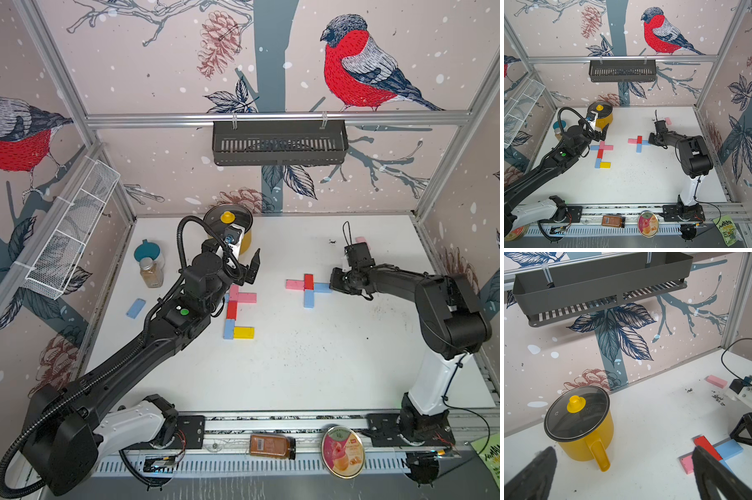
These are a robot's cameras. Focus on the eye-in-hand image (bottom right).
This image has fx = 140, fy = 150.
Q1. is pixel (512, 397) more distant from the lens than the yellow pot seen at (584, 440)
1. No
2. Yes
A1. 2. Yes

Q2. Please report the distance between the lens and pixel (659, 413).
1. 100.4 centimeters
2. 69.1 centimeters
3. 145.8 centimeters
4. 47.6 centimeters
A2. 4. 47.6 centimeters

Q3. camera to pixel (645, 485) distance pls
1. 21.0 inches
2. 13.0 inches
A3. 2. 13.0 inches

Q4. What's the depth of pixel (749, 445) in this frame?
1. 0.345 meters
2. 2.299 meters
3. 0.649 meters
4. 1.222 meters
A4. 1. 0.345 meters

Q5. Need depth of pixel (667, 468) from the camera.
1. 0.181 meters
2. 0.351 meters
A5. 2. 0.351 meters

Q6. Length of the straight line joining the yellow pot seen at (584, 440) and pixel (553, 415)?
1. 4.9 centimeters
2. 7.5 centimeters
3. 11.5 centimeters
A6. 3. 11.5 centimeters

